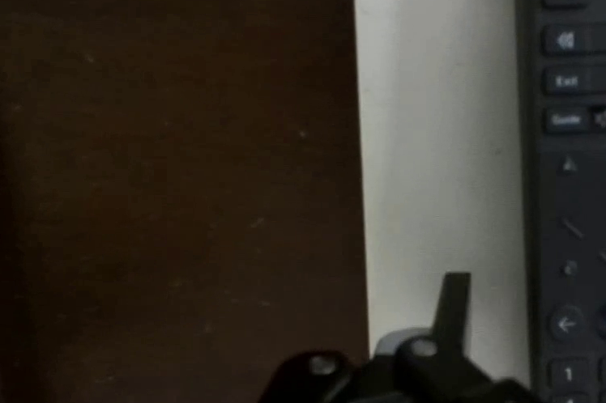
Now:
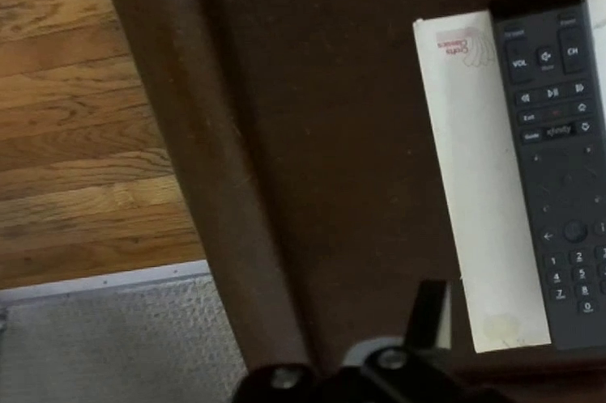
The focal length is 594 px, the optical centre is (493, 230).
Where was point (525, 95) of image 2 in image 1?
[566, 35]
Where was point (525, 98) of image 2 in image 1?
[565, 40]
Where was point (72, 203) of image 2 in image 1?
out of view
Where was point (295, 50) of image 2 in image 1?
out of view
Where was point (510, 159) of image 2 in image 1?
[503, 169]
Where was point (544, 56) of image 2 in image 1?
out of view
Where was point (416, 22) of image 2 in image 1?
out of view
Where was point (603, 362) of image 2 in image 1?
out of view
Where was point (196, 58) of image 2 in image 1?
out of view
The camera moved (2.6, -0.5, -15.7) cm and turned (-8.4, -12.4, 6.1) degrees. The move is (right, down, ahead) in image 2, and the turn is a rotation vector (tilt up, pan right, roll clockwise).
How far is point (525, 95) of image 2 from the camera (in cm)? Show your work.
In image 1: (566, 35)
Lens distortion: small
With the camera's turn undone = (566, 35) rotated by (8.4, 12.4, -6.1) degrees = (682, -95)
Shift in y = -95 − 95 = -190 px
Pixels from centre = -95 − 230 = -325 px
Depth = (focal length × move down − pixels from centre × move ahead) / shift = (594 × (-0.5) − (-325) × (-15.7)) / (-190) = (-297 − 5102.5) / (-190) = -5399.5 / (-190) = 28.4 cm
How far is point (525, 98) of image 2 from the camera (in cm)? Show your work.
In image 1: (565, 40)
Lens distortion: small
With the camera's turn undone = (565, 40) rotated by (8.4, 12.4, -6.1) degrees = (682, -89)
Shift in y = -89 − 98 = -187 px
Pixels from centre = -89 − 230 = -319 px
Depth = (focal length × move down − pixels from centre × move ahead) / shift = (594 × (-0.5) − (-319) × (-15.7)) / (-187) = (-297 − 5008.3) / (-187) = -5305.3 / (-187) = 28.4 cm
